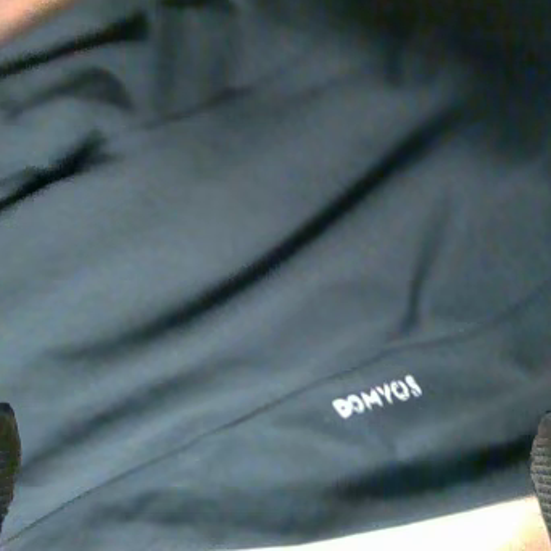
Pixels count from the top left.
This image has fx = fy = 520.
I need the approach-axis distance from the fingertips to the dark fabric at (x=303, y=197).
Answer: The dark fabric at (x=303, y=197): 0.112 metres.
